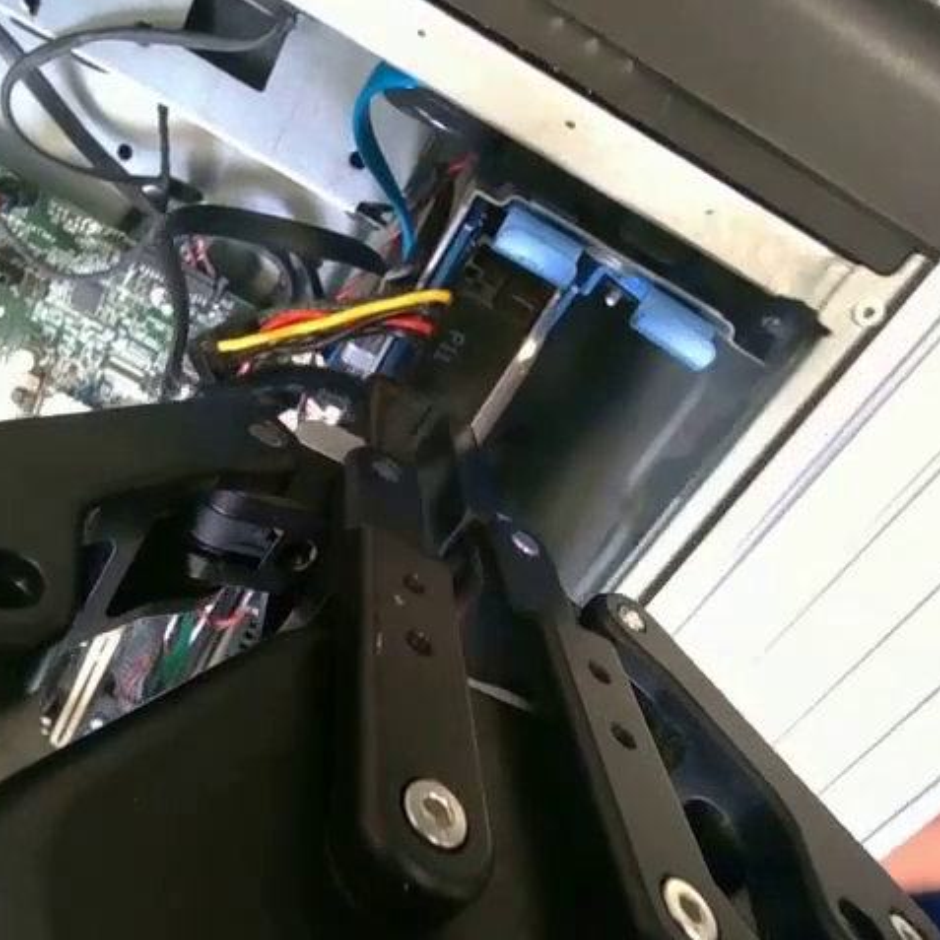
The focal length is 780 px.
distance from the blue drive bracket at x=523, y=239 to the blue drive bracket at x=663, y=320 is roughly 3.1cm
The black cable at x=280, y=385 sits 15.0cm from the camera.
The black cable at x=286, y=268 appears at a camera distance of 29.7cm.
